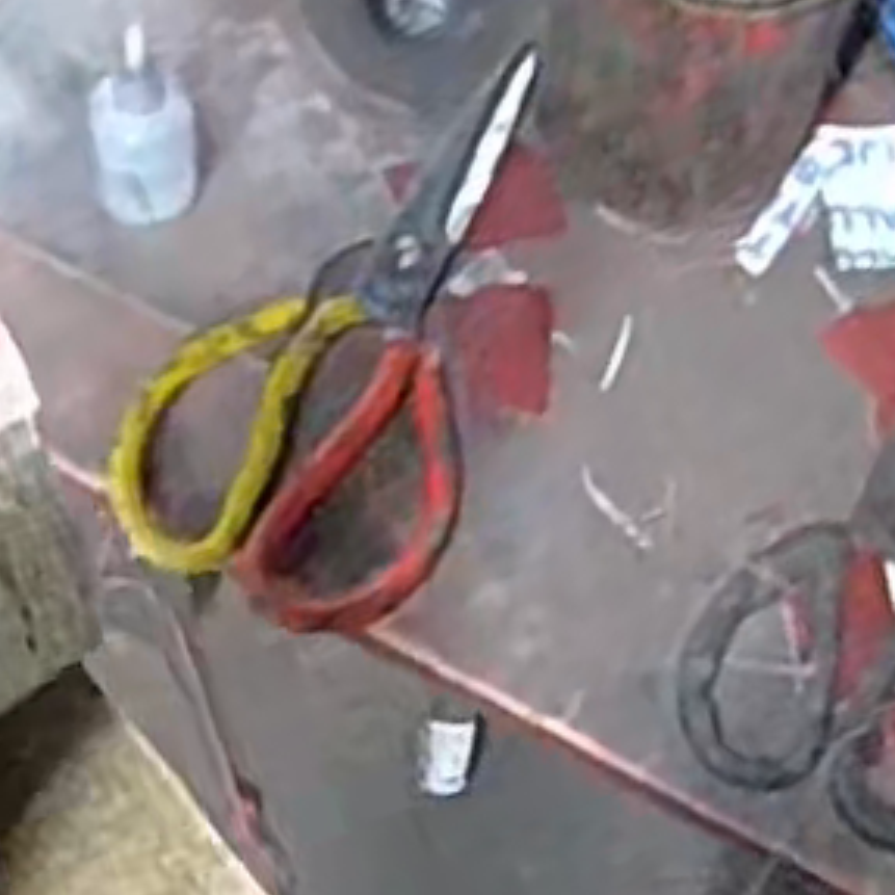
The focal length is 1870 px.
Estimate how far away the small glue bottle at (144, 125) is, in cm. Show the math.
Edge pixels: (130, 25), (161, 225)
Real size across the line of sight ≈ 6.5 cm
Apparent size = sqrt((161 - 130)^2 + (225 - 25)^2) = 202 px
Distance = focal length * real size / apparent size = 1870 * 6.5 / 202 = 60.2 cm
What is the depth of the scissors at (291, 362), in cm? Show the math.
Edge pixels: (106, 462), (532, 80)
Real size across the line of sight ≈ 19.1 cm
Apparent size = sqrt((532 - 106)^2 + (462 - 80)^2) = 572 px
Distance = focal length * real size / apparent size = 1870 * 19.1 / 572 = 62.4 cm
